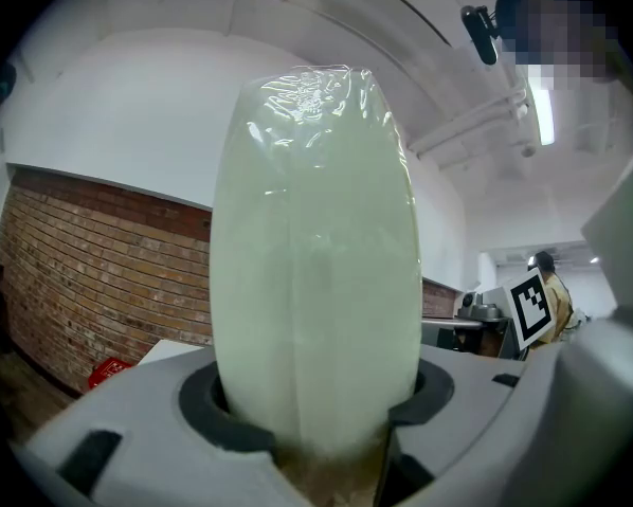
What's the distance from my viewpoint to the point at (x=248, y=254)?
I'd say 6.2 cm.

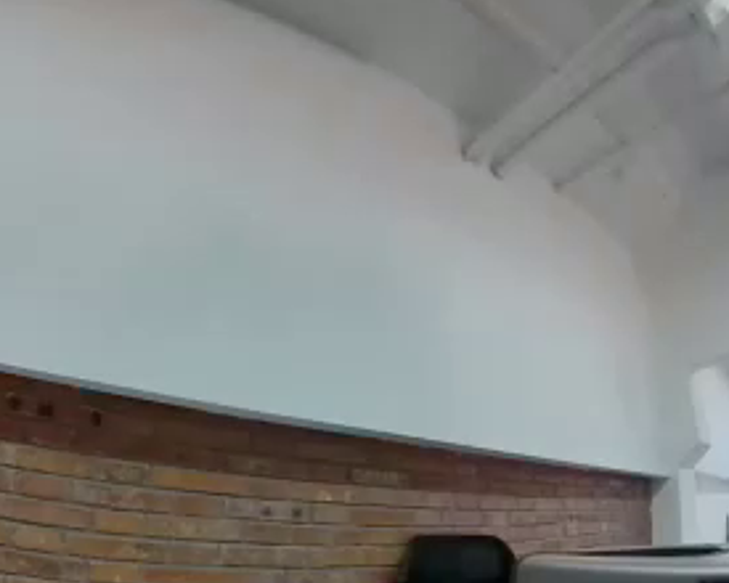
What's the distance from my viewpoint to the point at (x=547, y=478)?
I'd say 153.9 cm.

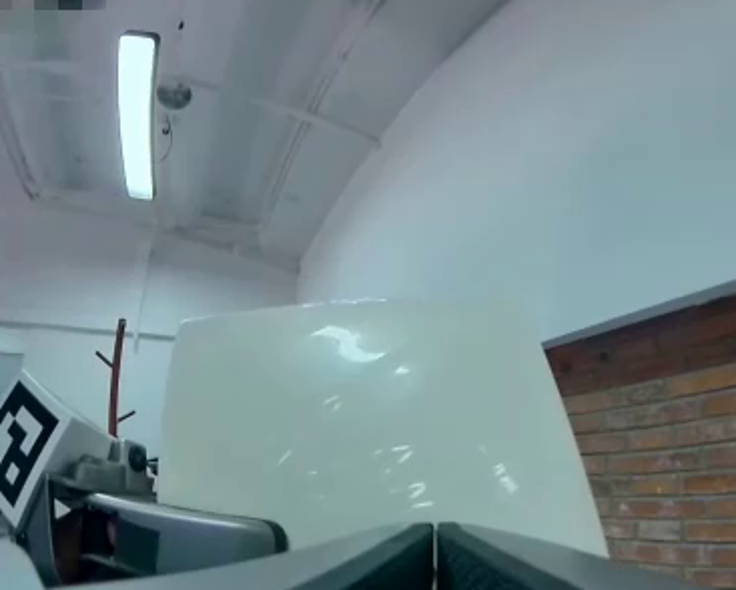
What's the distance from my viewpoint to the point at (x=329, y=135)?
I'd say 220.0 cm.

